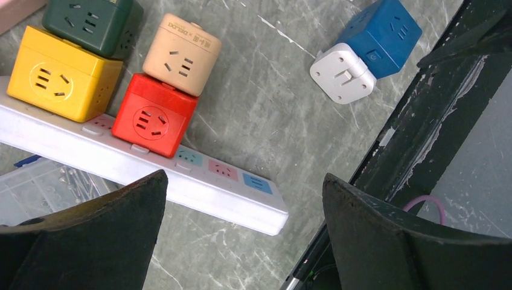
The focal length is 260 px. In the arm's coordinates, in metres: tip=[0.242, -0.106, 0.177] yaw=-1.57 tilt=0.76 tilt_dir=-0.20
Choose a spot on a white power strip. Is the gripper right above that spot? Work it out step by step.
White power strip: pixel (215, 188)
Going straight down, the gripper lands at: (225, 140)
Offset right in the image ≈ -0.014 m
Offset up in the image ≈ -0.035 m
Image right, in the arm's axes = (cos(yaw), sin(yaw)) = (cos(-1.57), sin(-1.57)) = (0.001, -1.000)
Image up, in the arm's axes = (-sin(yaw), cos(yaw)) = (1.000, 0.001)
Move = offset right * image right + offset up * image up = -0.014 * (0.001, -1.000) + (-0.035) * (1.000, 0.001) = (-0.035, 0.014) m
Goal = tip + move = (0.242, -0.106) + (-0.035, 0.014) = (0.207, -0.092) m
Length of the move = sqrt((-0.035)^2 + 0.014^2) = 0.038 m
Lined up (within 0.02 m)? 0.038 >= 0.02, so no
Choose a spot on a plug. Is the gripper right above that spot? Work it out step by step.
Plug: pixel (180, 60)
Going straight down, the gripper lands at: (225, 140)
Offset right in the image ≈ -0.044 m
Offset up in the image ≈ 0.081 m
Image right, in the arm's axes = (cos(yaw), sin(yaw)) = (cos(-1.57), sin(-1.57)) = (0.001, -1.000)
Image up, in the arm's axes = (-sin(yaw), cos(yaw)) = (1.000, 0.001)
Move = offset right * image right + offset up * image up = -0.044 * (0.001, -1.000) + 0.081 * (1.000, 0.001) = (0.081, 0.044) m
Goal = tip + move = (0.242, -0.106) + (0.081, 0.044) = (0.323, -0.062) m
Length of the move = sqrt(0.081^2 + 0.044^2) = 0.092 m
Lined up (within 0.02 m)? 0.092 >= 0.02, so no
